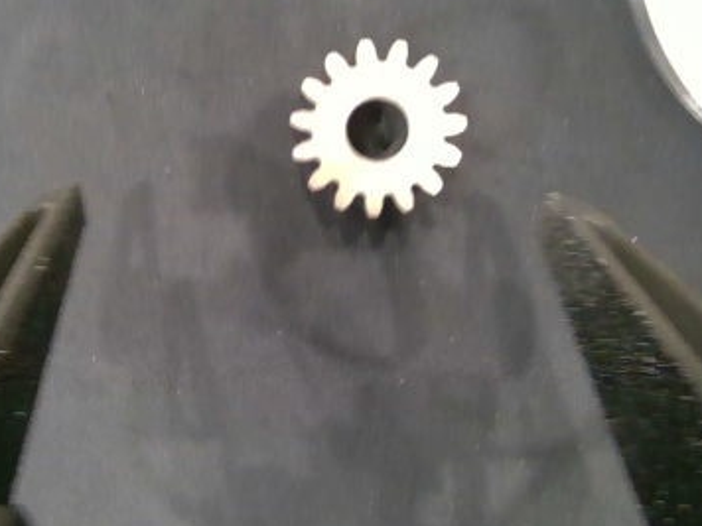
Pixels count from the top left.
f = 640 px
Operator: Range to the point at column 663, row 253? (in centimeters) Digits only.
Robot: 19.5
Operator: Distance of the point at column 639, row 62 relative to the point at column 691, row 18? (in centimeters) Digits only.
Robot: 1.5
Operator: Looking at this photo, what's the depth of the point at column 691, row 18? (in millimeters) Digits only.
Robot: 174
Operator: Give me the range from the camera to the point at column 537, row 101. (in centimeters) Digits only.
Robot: 18.1
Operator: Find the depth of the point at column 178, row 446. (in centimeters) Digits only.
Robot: 19.3
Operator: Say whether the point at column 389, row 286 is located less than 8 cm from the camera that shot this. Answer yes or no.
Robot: No
